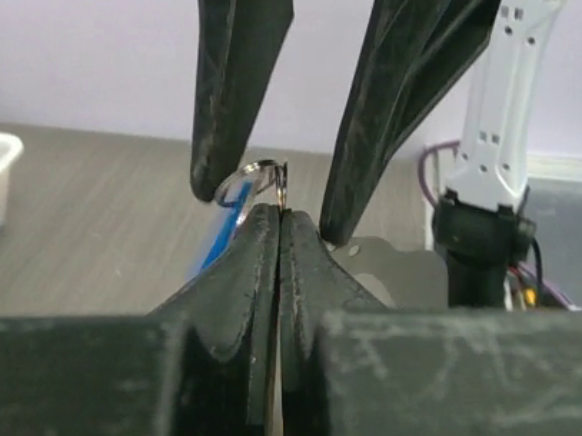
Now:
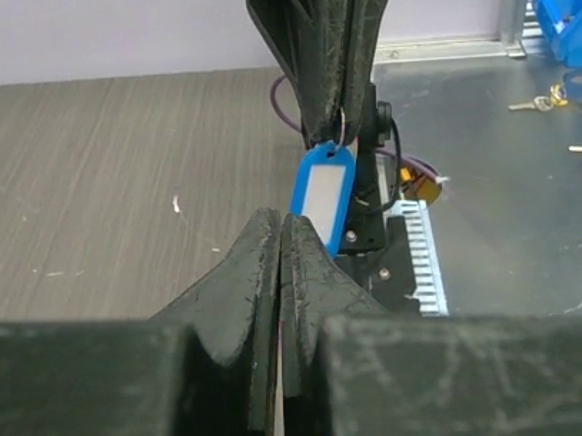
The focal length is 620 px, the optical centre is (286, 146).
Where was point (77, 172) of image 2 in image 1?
[177, 233]
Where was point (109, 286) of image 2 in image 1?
hidden
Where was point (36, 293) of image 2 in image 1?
hidden
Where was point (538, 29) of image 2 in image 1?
out of view
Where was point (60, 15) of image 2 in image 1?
[183, 73]
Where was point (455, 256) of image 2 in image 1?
out of view
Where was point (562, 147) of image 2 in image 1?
out of view
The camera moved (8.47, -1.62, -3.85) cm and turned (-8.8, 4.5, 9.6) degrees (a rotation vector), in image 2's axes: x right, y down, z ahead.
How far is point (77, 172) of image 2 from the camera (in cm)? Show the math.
In image 1: (177, 233)
Lens distortion: small
Corrected for the turn = (177, 233) rotated by (8.8, -4.5, -9.6) degrees = (136, 159)
Parallax in x = 136 - 77 = 59 px
Pixels from centre = 136 - 286 = -150 px
Depth = (focal length * move right - pixels from centre * move ahead) / parallax = (620 * 8.47 - (-150) * (-3.85)) / 59 = (5251.4 - 577.5) / 59 = 4673.9 / 59 = 79.2 cm
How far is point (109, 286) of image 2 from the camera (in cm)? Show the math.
In image 1: hidden, so can't triangulate
Depth: about 63.1 cm
